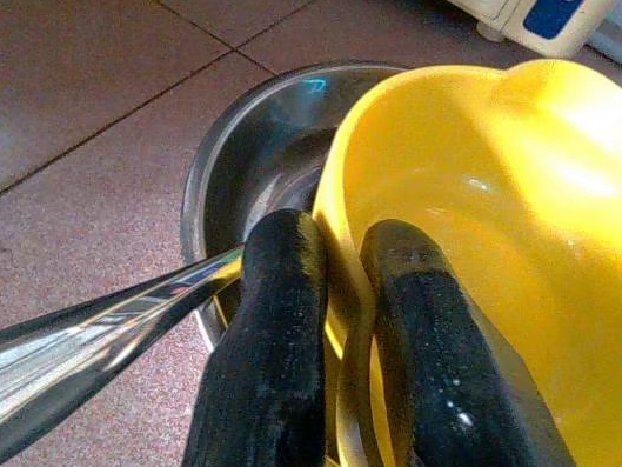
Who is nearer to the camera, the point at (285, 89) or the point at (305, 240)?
The point at (305, 240).
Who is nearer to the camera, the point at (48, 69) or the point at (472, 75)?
The point at (472, 75).
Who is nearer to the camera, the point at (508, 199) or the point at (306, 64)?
The point at (508, 199).
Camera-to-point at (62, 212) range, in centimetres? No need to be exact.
15 centimetres.
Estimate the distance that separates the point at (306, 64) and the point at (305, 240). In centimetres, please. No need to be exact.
16 centimetres.
